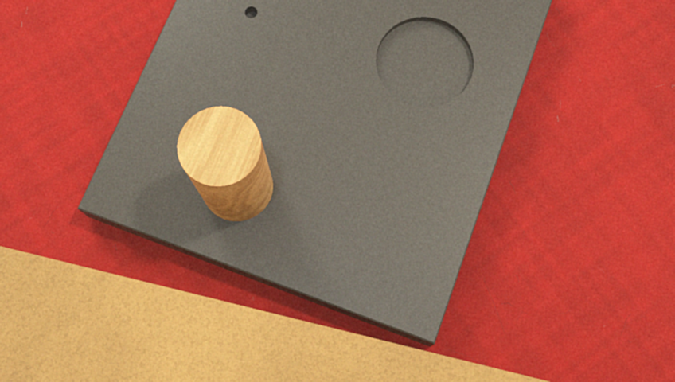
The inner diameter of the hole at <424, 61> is 4 cm.
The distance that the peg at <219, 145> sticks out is 5 cm.
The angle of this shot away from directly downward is 15 deg.
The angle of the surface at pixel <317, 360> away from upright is 90 deg.
